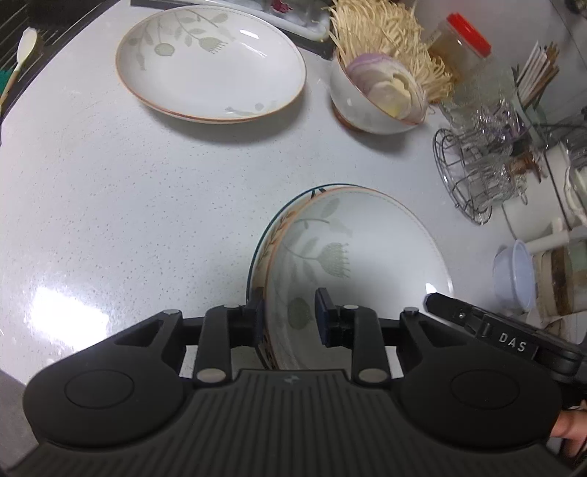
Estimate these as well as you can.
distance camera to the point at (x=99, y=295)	151 mm
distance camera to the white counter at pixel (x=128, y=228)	172 mm
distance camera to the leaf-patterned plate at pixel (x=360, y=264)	215 mm
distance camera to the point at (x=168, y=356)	71 mm
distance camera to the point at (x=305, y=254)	191 mm
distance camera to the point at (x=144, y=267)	170 mm
